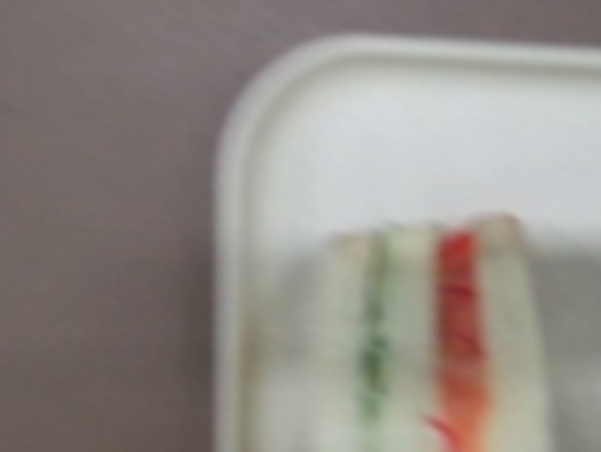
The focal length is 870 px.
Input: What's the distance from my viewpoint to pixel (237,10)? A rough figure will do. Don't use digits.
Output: two hundred twenty-two millimetres
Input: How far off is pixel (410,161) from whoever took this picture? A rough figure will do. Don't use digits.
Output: two hundred fourteen millimetres
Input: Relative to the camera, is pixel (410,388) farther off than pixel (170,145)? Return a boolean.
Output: false
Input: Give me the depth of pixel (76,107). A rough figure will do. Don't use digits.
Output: two hundred thirty millimetres
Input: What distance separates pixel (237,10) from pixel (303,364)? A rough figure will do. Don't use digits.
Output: eighty-nine millimetres
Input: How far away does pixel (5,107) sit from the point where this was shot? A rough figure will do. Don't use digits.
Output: two hundred thirty-three millimetres
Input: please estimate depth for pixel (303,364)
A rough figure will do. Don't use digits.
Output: two hundred twenty-two millimetres
